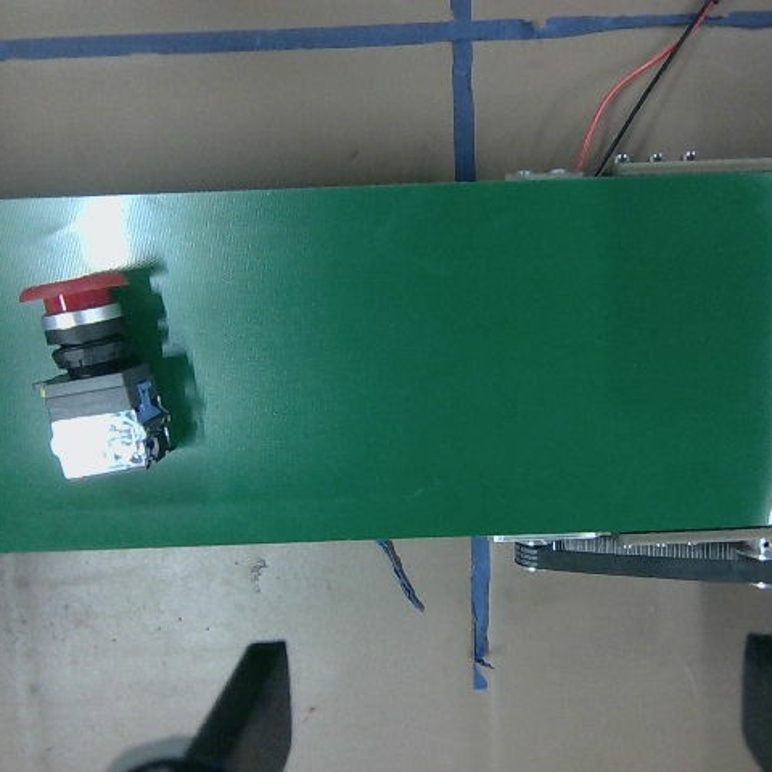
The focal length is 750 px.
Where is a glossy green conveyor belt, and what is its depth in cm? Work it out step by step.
Location: (558, 354)
Edges: (362, 188), (373, 535)
Size in pixels = √((373 - 362)² + (535 - 188)²) = 347 px
Real size ≈ 14.7 cm
Depth = focal length × real size / size in pixels = 750 × 14.7 / 347 = 31.8 cm
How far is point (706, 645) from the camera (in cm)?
40.6
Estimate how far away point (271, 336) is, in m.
0.315
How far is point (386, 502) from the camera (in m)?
0.323
